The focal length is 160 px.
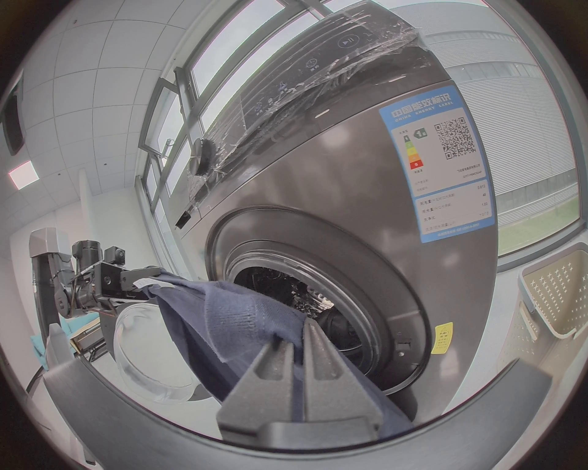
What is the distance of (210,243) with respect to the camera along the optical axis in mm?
294

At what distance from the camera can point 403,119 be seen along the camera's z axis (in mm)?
85

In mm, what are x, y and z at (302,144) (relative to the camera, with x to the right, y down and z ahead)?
(7, -81, 132)

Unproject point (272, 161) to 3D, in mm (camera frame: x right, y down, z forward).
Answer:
(-22, -75, 154)

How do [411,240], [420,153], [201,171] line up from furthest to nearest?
[201,171]
[411,240]
[420,153]

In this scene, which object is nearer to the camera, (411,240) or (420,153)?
(420,153)

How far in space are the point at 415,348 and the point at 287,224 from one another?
221mm

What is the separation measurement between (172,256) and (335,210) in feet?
13.067

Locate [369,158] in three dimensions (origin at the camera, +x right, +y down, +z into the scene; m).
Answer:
(0.058, -0.058, 0.108)

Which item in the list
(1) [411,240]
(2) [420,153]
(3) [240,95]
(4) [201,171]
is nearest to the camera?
(2) [420,153]

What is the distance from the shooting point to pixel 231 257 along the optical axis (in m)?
0.278

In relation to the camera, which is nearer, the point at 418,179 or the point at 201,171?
the point at 418,179

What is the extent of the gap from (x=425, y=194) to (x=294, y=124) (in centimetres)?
12.4

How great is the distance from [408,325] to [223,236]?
0.298 metres

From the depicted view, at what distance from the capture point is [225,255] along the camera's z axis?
11.39 inches

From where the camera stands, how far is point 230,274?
29.1 cm

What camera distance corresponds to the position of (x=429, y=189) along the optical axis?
92 millimetres

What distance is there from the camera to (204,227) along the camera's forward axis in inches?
11.02

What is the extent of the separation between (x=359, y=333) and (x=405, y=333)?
0.057m

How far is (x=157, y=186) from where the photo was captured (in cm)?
213.7

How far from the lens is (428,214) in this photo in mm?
98

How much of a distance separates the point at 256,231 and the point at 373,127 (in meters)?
0.180

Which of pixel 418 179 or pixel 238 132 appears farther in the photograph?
pixel 238 132
